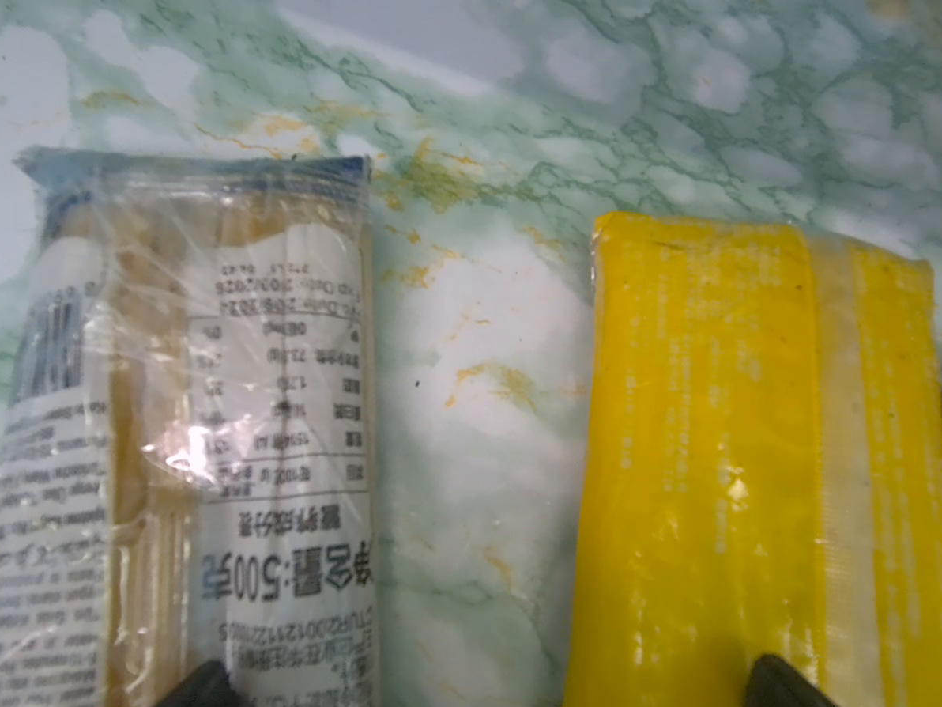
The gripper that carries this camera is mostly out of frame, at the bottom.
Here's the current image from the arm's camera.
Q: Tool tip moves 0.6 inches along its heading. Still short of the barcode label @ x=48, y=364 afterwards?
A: yes
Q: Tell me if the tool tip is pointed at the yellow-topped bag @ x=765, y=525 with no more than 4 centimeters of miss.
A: no
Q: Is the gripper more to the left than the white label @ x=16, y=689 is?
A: no
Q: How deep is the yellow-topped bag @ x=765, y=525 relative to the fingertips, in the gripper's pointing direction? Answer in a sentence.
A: The gripper's remaining advance to be level with the yellow-topped bag @ x=765, y=525 is 0.7 inches.
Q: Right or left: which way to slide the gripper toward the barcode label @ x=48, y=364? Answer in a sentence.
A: In the photo, the barcode label @ x=48, y=364 is found to the left of the gripper.
